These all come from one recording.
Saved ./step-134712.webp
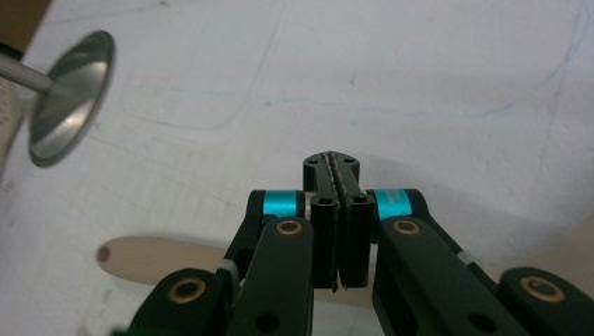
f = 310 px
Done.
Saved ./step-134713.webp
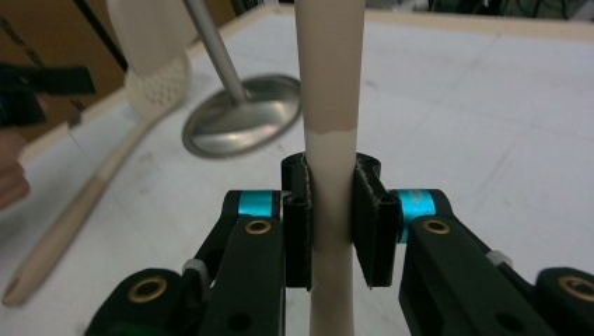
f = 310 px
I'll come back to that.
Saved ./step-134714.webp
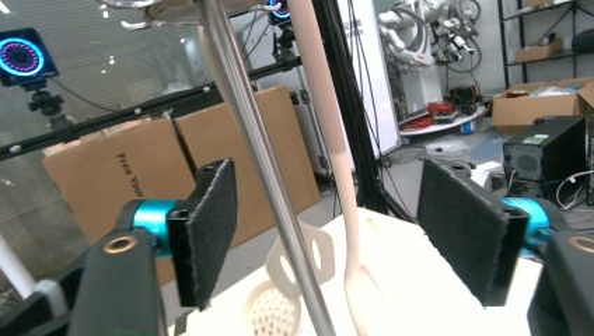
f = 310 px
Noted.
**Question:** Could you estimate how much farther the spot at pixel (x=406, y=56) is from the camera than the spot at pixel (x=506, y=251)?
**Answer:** 256.3 cm.

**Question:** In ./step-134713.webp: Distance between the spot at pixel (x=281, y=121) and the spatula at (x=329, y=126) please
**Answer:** 23.4 cm.

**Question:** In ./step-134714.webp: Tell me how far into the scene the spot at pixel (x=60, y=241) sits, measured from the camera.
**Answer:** 234.0 cm.

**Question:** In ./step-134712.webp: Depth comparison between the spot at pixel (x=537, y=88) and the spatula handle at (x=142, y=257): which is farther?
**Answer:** The spatula handle at (x=142, y=257).

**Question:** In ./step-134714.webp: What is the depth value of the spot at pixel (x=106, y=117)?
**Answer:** 99.8 cm.

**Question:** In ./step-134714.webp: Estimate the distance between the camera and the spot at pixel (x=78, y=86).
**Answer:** 224.6 cm.

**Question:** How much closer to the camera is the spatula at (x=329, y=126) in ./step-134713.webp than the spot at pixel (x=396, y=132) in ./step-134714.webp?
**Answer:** 251.0 cm.

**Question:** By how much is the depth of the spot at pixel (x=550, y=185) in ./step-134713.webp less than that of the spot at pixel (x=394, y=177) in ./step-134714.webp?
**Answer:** 213.6 cm.

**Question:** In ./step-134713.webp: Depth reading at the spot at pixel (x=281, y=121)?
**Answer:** 30.8 cm.

